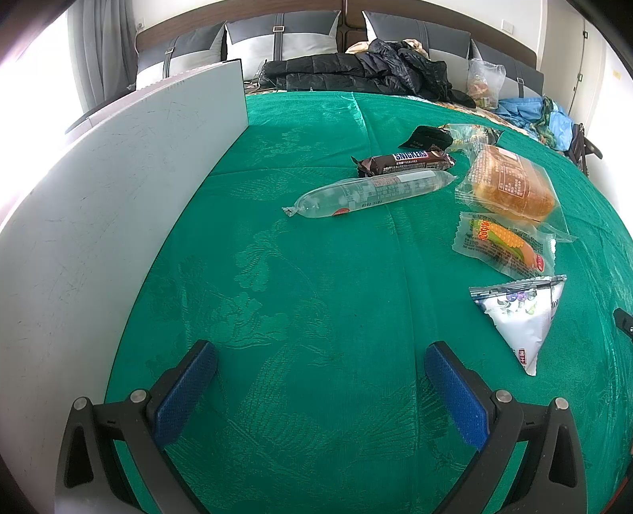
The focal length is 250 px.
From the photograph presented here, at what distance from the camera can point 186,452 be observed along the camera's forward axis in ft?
0.240

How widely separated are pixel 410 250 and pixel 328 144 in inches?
6.17

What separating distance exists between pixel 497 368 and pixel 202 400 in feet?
0.498

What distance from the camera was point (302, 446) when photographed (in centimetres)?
8.0

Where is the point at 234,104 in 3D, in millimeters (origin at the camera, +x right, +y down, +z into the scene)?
(-95, -178, 234)

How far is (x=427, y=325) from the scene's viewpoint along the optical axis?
114 mm

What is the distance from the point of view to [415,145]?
0.771 ft

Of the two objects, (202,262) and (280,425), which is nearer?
(280,425)

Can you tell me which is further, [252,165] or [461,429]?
[252,165]

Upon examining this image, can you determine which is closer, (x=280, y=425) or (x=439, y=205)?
(x=280, y=425)

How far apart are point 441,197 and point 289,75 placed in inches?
32.53

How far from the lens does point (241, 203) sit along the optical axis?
178 millimetres

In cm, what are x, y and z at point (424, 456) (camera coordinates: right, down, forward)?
(4.8, 8.7, 7.3)

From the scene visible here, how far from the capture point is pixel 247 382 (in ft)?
0.322

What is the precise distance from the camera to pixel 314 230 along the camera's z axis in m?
0.158

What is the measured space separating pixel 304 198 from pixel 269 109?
27.3cm

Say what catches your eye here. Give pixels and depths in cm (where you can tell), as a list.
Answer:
- corn-printed sausage packet [501, 243]: 13.3 cm
- bagged bread loaf [510, 184]: 13.7 cm
- green tablecloth [316, 277]: 13.4 cm
- white triangular pouch [518, 313]: 9.4 cm
- long clear sausage tube [367, 192]

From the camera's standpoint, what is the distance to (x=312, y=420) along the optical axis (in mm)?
88
